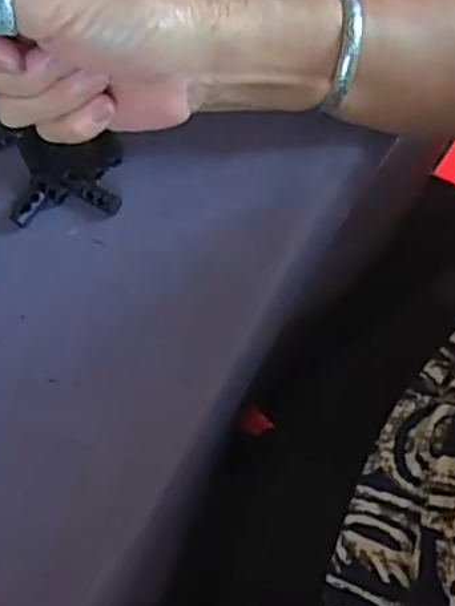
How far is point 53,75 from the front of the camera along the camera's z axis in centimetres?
29.7

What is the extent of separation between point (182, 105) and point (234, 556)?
0.795 feet

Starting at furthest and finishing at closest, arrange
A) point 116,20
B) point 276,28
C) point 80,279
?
point 80,279 > point 276,28 > point 116,20

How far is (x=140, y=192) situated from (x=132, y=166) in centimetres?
1.4

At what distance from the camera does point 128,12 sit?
0.275 metres

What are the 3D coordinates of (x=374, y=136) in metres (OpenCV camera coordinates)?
(0.072, -0.082, 0.357)

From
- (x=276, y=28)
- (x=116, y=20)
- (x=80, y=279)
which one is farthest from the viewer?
(x=80, y=279)

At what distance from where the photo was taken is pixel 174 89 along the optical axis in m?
0.305

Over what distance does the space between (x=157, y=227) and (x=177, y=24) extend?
9.9 centimetres

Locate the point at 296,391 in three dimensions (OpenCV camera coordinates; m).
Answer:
(0.039, 0.049, 0.425)

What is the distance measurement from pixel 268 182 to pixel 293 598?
22.1 centimetres

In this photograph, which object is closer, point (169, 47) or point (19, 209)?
point (169, 47)

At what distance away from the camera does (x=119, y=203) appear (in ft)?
1.134

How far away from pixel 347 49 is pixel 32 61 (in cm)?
13.2

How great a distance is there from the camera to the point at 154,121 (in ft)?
1.053

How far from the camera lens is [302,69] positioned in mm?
316

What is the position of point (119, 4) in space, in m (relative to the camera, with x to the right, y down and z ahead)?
(-0.041, -0.113, 0.273)

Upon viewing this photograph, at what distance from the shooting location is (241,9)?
29.6cm

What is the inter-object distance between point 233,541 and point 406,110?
0.798 ft

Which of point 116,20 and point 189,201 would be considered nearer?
point 116,20

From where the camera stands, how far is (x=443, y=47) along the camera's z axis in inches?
12.71

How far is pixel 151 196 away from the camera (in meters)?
0.346

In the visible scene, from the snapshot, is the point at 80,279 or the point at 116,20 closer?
the point at 116,20
